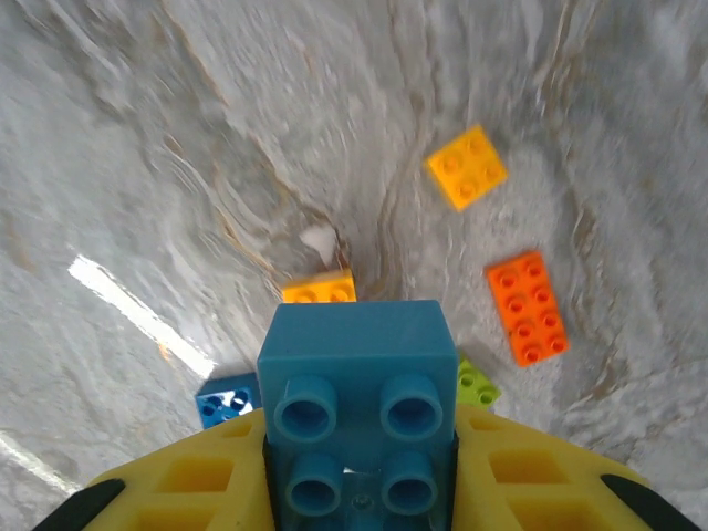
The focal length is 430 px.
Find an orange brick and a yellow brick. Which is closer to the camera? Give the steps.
Orange brick: at (520, 282), depth ≈ 24.4 cm
Yellow brick: at (466, 168), depth ≈ 22.1 cm
Depths: 22.1 < 24.4
Closer: yellow brick
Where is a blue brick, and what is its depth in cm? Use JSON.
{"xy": [357, 376], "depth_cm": 7.2}
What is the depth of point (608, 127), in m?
0.240
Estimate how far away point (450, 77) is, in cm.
23.1
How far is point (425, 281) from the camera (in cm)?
25.2
